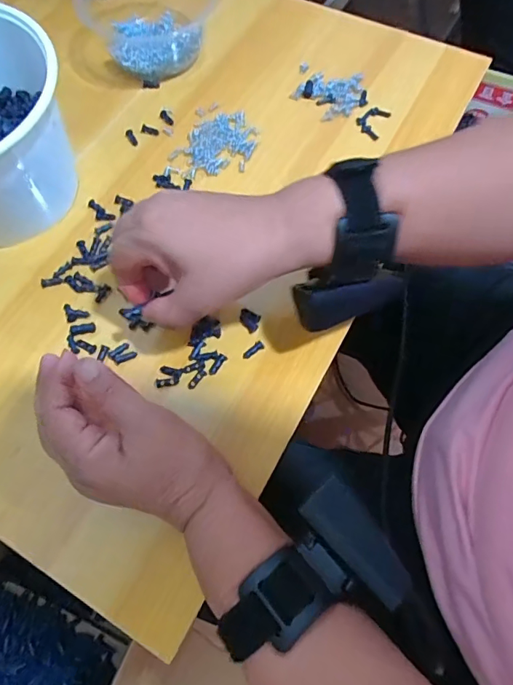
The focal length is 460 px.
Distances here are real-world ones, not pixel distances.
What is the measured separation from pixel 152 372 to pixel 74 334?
0.070 meters

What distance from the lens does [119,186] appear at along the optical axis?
407mm

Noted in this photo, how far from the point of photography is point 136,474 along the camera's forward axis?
25.9 cm

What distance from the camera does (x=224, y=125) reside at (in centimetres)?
43.7

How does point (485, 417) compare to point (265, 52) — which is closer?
point (485, 417)

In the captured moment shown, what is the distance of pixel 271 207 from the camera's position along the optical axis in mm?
262

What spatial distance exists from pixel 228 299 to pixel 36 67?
26.3 cm

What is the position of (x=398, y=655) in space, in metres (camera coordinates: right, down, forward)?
(0.074, 0.163, 0.249)

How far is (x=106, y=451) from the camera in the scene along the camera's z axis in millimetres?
259

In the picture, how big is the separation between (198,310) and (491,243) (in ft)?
0.571

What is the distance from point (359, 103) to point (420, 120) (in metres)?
0.061

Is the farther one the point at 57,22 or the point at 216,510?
the point at 57,22

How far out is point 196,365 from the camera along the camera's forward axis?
349 mm

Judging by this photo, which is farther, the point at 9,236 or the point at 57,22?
the point at 57,22

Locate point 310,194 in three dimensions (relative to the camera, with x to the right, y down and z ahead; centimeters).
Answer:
(3.0, -8.4, 25.9)

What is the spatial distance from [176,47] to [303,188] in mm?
291

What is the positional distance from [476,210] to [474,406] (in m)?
0.139

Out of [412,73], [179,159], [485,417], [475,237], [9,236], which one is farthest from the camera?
[412,73]

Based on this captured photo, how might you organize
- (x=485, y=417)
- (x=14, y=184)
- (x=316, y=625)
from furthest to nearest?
(x=14, y=184) > (x=485, y=417) > (x=316, y=625)

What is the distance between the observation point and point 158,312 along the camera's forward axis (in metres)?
0.289

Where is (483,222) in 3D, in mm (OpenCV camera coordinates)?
(126, -67, 259)

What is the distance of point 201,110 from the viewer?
1.470 feet

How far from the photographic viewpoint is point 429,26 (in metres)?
1.271
